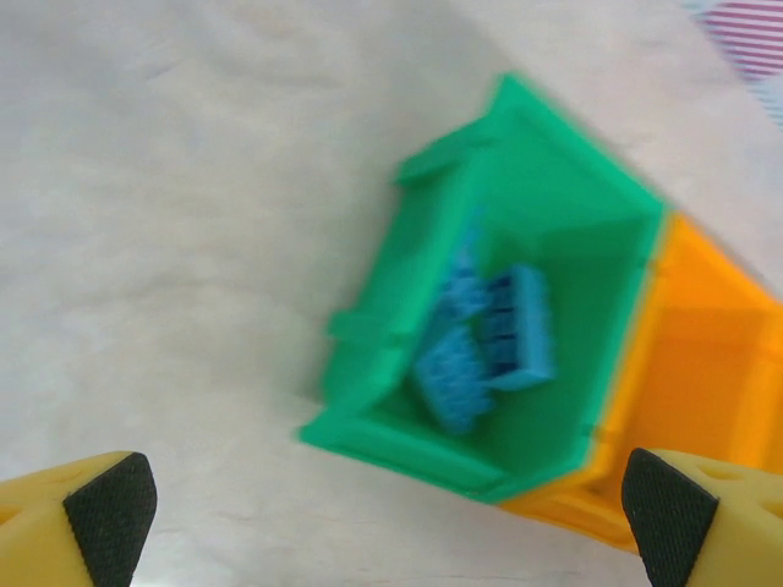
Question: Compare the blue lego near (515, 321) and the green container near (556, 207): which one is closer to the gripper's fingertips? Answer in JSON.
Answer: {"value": "blue lego"}

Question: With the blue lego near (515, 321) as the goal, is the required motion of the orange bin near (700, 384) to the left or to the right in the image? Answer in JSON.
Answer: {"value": "left"}

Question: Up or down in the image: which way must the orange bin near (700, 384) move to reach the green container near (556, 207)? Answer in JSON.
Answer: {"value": "up"}

